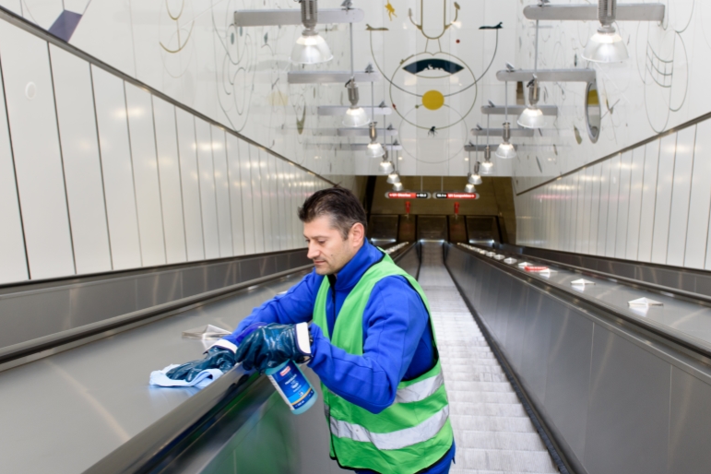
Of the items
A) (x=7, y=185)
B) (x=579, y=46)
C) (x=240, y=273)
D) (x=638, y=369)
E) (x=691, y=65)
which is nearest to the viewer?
(x=638, y=369)

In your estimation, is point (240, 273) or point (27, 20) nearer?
point (27, 20)

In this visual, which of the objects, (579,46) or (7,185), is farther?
(579,46)

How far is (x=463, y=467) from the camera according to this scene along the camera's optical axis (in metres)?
3.47

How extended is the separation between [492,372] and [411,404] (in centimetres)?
413

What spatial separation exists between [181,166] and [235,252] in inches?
96.4

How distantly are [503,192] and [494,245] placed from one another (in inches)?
191

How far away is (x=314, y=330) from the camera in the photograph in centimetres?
150

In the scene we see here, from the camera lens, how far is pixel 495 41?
59.2ft

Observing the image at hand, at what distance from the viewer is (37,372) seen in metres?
1.76

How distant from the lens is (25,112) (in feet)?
13.8

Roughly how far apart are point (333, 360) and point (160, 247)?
5.25 m

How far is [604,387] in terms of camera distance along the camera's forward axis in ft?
9.28

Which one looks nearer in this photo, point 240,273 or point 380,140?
point 240,273

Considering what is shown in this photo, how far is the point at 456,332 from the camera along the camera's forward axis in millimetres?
7681

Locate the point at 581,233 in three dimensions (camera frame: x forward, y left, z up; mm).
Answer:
(12396, -5347, 76)

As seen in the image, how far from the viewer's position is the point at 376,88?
19.1 meters

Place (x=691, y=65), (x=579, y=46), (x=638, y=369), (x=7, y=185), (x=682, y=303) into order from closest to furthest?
(x=638, y=369), (x=682, y=303), (x=7, y=185), (x=691, y=65), (x=579, y=46)

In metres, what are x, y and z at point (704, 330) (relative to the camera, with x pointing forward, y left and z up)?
(2.31, -1.56, -0.42)

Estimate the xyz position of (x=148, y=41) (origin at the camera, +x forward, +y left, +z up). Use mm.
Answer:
(6042, 2227, 2108)

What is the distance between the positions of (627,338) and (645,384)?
291 mm

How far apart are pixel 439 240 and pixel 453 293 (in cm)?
1886

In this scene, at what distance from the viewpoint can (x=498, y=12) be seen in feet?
58.7
